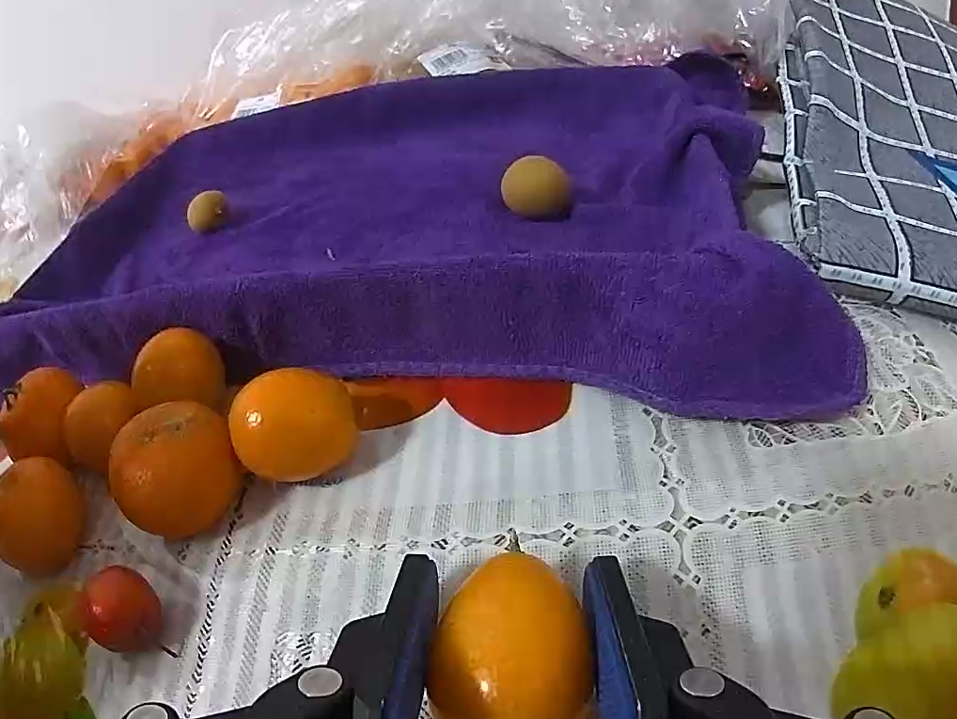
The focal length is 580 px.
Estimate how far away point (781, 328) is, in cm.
13.8
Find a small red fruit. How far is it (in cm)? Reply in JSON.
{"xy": [120, 606], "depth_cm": 11.8}
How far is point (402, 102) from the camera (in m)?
0.30
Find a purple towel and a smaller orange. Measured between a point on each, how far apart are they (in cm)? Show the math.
Purple towel: at (674, 322), depth ≈ 14.1 cm
Smaller orange: at (292, 419), depth ≈ 14.4 cm
Difference across the image ≈ 10.1 cm
Depth difference = 14.4 - 14.1 = 0.3 cm
Straight-line distance = sqrt(difference across the image^2 + depth difference^2) = sqrt(10.1^2 + 0.3^2) = 10.1 cm
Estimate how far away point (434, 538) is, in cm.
14.1
